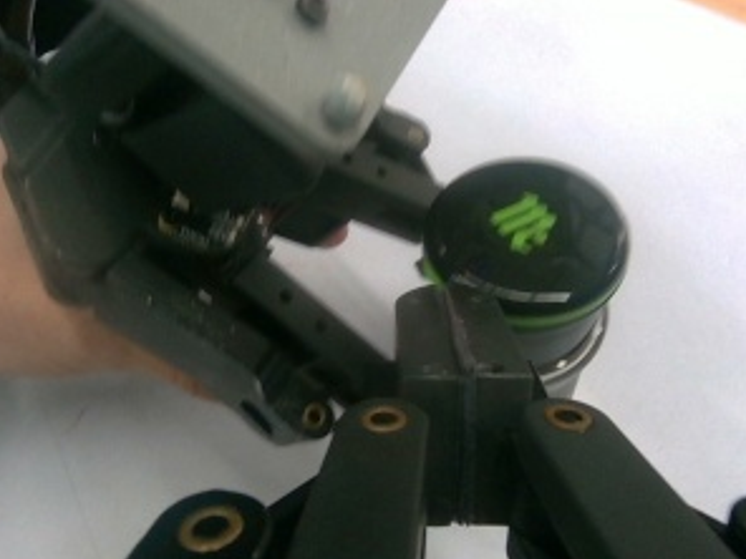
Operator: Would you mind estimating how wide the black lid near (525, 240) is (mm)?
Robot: 38 millimeters.
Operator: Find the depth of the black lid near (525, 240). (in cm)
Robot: 10.5 centimeters.
